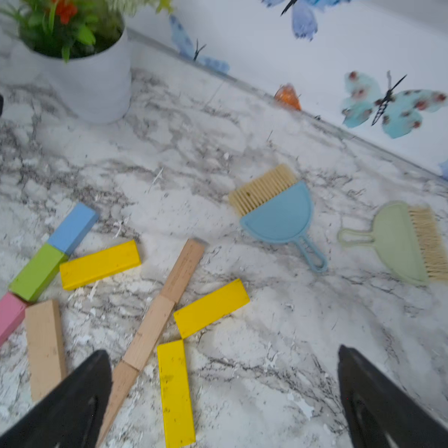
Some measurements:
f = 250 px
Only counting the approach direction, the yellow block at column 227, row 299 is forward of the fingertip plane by 17.5 cm.
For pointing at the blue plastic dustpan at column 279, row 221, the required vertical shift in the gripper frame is down.
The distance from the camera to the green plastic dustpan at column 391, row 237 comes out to 37.4 cm.
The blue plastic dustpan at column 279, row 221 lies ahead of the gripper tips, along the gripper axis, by 26.6 cm.
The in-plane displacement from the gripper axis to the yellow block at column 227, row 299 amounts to 1.0 cm right and 12.9 cm down.
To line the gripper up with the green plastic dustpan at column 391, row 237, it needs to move 25.6 cm right.
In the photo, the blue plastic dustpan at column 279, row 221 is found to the right of the gripper.
